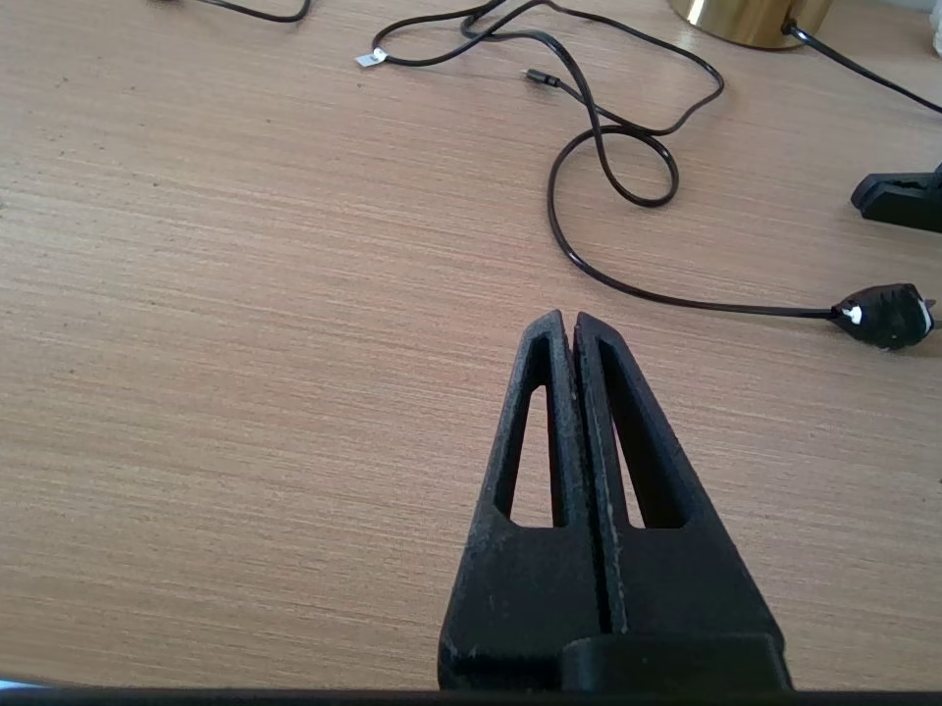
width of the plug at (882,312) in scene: 0.032 m
